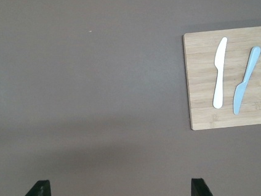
From the lens, the cutting board at (255,105) is about 57.2 cm away.
Along the camera's viewing axis, point (42,4) is 59.3 cm out.
Point (52,92) is at a depth of 59.9 cm.
The Euclidean distance from point (21,26) to the cutting board at (255,105) measures 61.1 cm.
Relative to the camera, point (133,66) sits at a depth of 59.0 cm.
The 3D distance between point (52,92) and point (42,4) comes to 22.0 cm.
